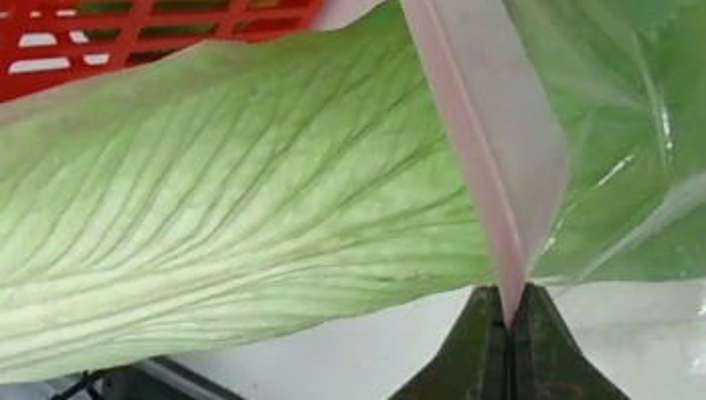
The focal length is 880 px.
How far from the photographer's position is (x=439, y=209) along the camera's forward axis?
183mm

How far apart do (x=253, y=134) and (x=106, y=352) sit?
7.5 centimetres

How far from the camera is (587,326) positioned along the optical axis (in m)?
0.343

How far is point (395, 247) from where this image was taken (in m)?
0.193

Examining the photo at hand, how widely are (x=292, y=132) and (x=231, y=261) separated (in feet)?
0.111

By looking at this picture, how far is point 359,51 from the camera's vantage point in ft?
0.635

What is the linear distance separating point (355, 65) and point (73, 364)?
0.111 meters

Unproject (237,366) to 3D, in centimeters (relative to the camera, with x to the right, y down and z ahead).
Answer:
(-6.7, 10.2, 55.8)

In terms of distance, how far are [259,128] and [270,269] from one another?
0.032 meters

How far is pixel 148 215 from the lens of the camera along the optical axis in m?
0.209

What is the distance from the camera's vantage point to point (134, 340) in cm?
22.8

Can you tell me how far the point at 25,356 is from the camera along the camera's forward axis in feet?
0.775

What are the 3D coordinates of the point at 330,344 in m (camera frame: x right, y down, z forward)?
(-0.010, 0.080, 0.493)

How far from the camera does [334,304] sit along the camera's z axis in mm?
211

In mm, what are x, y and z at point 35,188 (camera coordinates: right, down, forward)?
(-72, -3, 221)

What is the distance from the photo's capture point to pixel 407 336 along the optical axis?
449 mm

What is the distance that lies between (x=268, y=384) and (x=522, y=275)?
1.376ft
